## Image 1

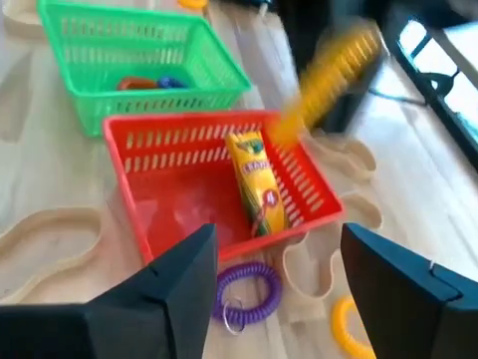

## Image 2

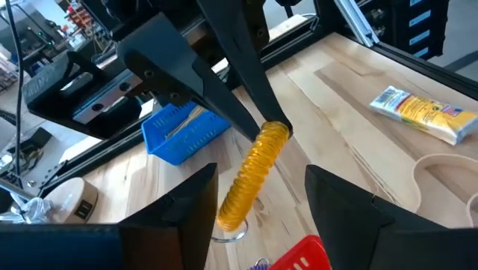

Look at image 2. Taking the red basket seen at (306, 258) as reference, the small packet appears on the right side in the photo.
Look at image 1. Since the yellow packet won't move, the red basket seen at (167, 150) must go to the right in the image to meet it.
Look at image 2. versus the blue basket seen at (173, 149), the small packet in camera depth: closer
